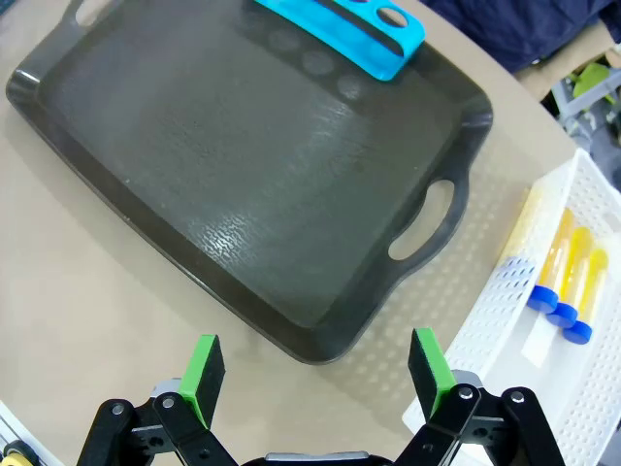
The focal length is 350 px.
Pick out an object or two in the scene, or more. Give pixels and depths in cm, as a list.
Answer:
- white basket [485, 335]: 23.3 cm

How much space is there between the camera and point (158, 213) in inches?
9.86

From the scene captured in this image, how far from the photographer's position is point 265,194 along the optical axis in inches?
10.44

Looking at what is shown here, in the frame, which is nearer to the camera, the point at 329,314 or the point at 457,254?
the point at 329,314

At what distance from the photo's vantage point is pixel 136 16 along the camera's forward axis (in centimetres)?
27.0

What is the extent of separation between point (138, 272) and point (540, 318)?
366 mm

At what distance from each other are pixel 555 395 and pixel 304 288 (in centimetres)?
29.4

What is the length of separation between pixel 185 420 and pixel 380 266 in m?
0.20

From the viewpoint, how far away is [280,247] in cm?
26.2

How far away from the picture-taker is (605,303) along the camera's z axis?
0.31 meters

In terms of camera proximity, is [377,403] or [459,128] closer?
[377,403]

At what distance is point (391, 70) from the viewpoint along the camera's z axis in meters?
0.27

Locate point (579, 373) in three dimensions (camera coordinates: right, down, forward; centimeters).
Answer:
(29.9, 14.9, 29.1)

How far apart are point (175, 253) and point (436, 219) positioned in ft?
0.67

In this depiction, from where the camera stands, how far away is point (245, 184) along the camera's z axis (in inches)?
10.38

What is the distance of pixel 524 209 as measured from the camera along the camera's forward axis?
0.30m

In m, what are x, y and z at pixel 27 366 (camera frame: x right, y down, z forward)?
(-0.243, 0.108, 0.216)
